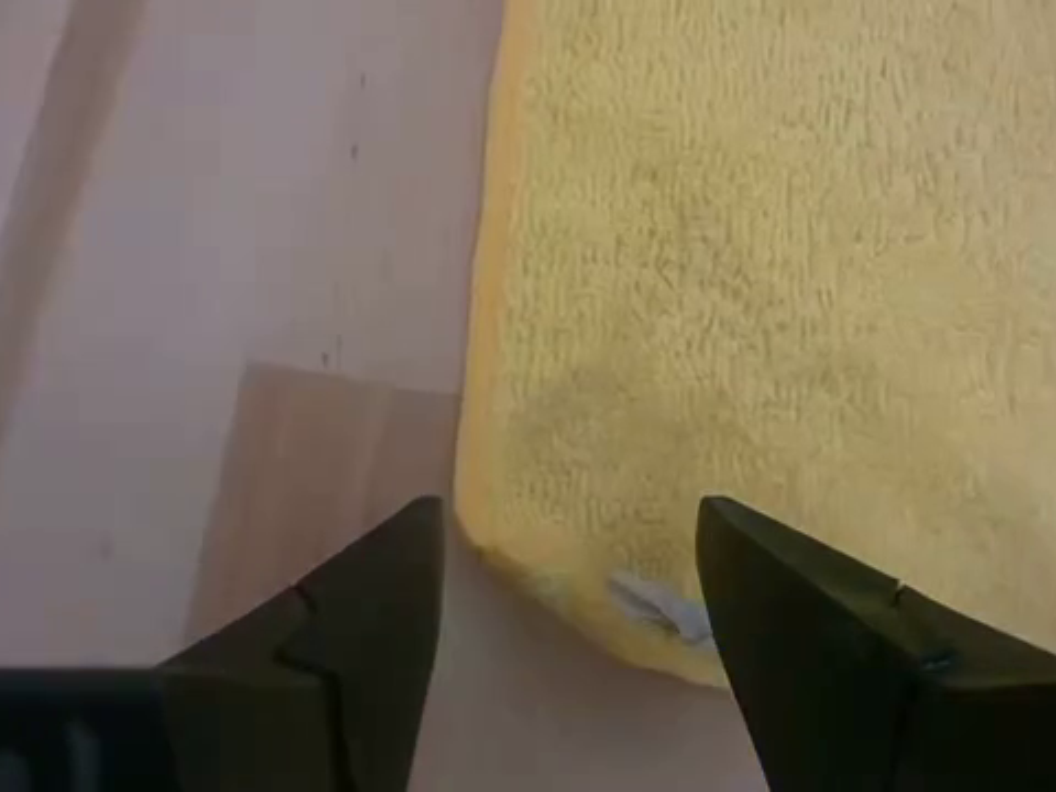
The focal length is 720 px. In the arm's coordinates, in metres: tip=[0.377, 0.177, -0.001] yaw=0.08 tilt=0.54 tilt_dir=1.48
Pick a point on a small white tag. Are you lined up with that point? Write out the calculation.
Small white tag: pixel (654, 606)
Spot straight below the gripper: (560, 520)
Offset right in the image ~ 0.016 m
Offset up in the image ~ -0.013 m
Image right, in the arm's axes = (cos(yaw), sin(yaw)) = (cos(0.08), sin(0.08)) = (0.997, 0.080)
Image up, in the arm's axes = (-sin(yaw), cos(yaw)) = (-0.080, 0.997)
Move = offset right * image right + offset up * image up = 0.016 * (0.997, 0.080) + (-0.013) * (-0.080, 0.997) = (0.017, -0.012) m
New position = tip + move = (0.377, 0.177) + (0.017, -0.012) = (0.394, 0.165) m
Distance to move = sqrt(0.017**2 + (-0.012)**2) = 0.021 m
Lined up (within 0.02 m)? 0.021 >= 0.02, so no
